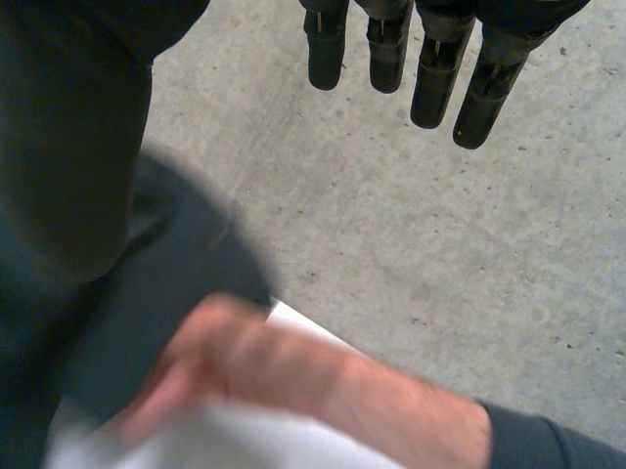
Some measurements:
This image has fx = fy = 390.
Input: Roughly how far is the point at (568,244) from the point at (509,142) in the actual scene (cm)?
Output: 19.1 cm
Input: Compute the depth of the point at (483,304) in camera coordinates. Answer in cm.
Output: 65.9 cm
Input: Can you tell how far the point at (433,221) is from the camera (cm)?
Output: 65.9 cm
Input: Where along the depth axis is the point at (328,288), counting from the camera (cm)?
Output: 71.9 cm
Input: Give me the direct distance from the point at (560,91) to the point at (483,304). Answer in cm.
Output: 35.9 cm
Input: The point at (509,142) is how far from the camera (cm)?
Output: 61.4 cm
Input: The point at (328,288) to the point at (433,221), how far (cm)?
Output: 22.5 cm
